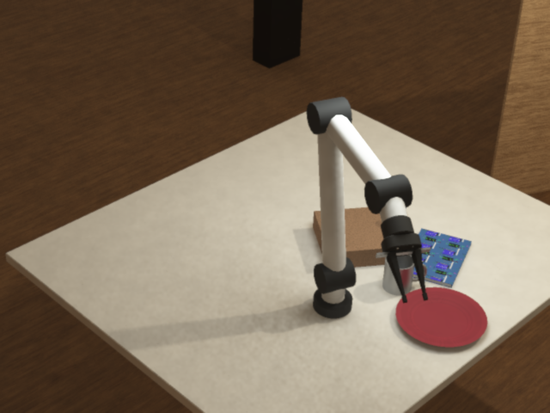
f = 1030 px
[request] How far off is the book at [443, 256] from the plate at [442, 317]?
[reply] 25 centimetres
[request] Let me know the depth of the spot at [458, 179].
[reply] 313 centimetres
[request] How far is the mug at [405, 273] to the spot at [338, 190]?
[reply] 33 centimetres
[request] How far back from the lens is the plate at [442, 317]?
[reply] 259 centimetres
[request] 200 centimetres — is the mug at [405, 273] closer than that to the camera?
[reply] no
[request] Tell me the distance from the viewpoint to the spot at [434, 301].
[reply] 264 centimetres
